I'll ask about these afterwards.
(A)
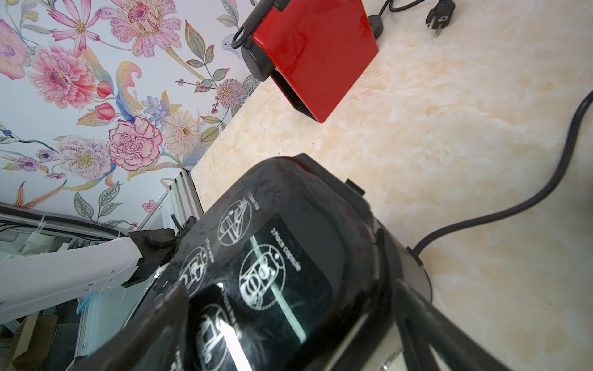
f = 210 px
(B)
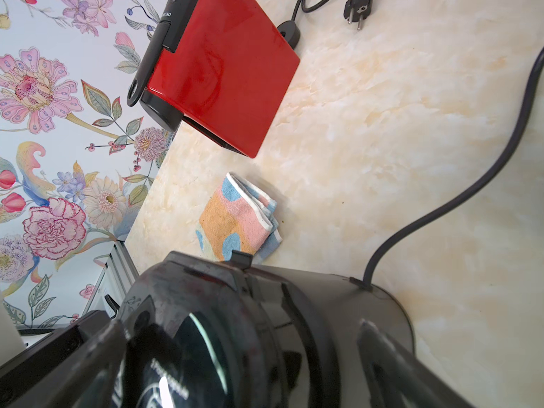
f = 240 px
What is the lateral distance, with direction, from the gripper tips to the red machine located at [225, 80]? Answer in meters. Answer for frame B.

0.026 metres to the left.

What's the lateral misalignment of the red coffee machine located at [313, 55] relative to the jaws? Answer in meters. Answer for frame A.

Just about 0.039 metres to the right.

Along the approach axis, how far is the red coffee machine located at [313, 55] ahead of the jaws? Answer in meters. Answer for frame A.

Close to 0.343 metres.

